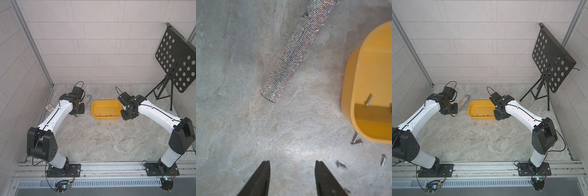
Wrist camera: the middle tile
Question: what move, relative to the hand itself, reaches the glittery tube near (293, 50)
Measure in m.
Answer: 0.001 m to the right, 0.078 m up and 0.134 m forward.

